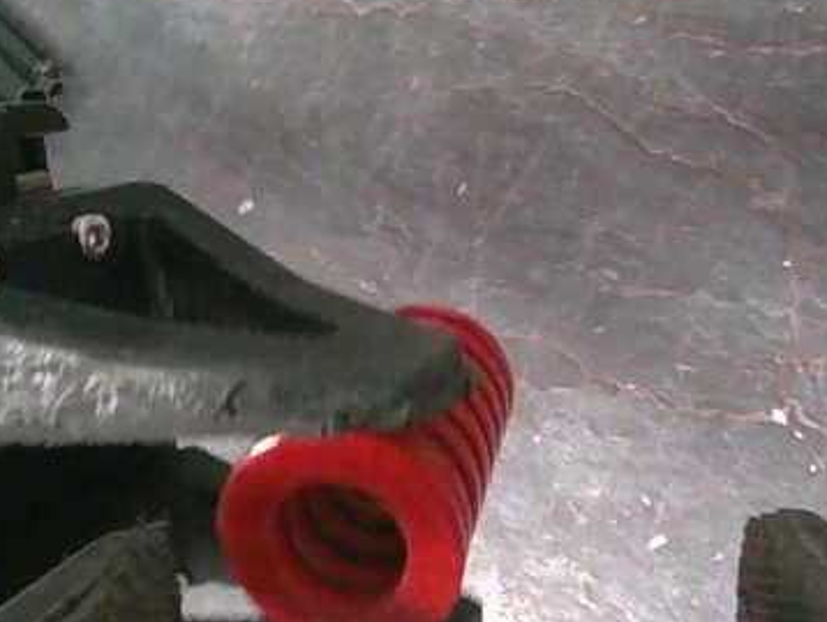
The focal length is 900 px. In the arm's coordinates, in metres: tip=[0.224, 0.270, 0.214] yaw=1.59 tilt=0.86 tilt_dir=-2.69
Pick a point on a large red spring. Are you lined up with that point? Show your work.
Large red spring: pixel (347, 528)
Where the gripper would land, going straight down: (444, 566)
Gap right in the image ≈ -0.016 m
Gap up in the image ≈ 0.003 m
Image right, in the arm's axes = (cos(yaw), sin(yaw)) = (cos(1.59), sin(1.59)) = (-0.019, 1.000)
Image up, in the arm's axes = (-sin(yaw), cos(yaw)) = (-1.000, -0.019)
Move = gap right * image right + gap up * image up = -0.016 * (-0.019, 1.000) + 0.003 * (-1.000, -0.019) = (-0.003, -0.016) m
New position = tip + move = (0.224, 0.270) + (-0.003, -0.016) = (0.221, 0.254) m
Distance to move = sqrt((-0.003)^2 + (-0.016)^2) = 0.016 m
Lined up (within 0.02 m)? 0.016 < 0.02, so yes
